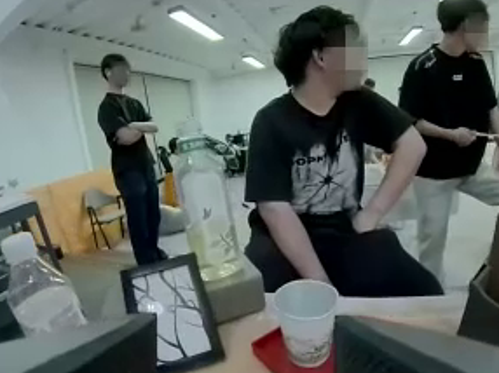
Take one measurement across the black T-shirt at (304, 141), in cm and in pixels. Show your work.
Physical size ≈ 36.0 cm
Edges: (259, 113), (362, 178)
Size in pixels = √((362 − 259)² + (178 − 113)²) = 122 px
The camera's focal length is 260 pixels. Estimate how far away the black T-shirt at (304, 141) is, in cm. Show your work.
Depth = focal length × physical size ÷ size in pixels = 260 × 36.0 ÷ 122 = 76.7 cm
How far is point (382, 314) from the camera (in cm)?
32.2
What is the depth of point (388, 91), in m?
4.538
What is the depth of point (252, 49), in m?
4.363
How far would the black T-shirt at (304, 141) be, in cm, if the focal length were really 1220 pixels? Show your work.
Depth = focal length × physical size ÷ size in pixels = 1220 × 36.0 ÷ 122 = 360.0 cm
